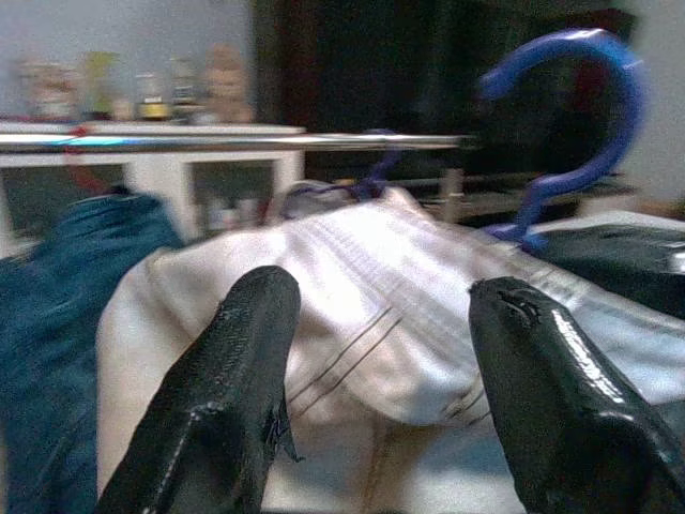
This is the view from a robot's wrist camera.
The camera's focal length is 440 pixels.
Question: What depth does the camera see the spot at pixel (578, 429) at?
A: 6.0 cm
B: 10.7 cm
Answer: A

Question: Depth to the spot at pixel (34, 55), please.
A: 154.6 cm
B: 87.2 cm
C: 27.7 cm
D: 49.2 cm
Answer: B

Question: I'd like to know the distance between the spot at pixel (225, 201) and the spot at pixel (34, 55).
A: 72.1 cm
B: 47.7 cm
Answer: B

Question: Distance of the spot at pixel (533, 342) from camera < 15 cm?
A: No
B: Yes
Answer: B

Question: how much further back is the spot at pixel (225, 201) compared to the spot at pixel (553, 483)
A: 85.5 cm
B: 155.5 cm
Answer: A

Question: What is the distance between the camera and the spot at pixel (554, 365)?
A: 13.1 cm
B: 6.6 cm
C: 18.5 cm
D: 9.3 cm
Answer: B

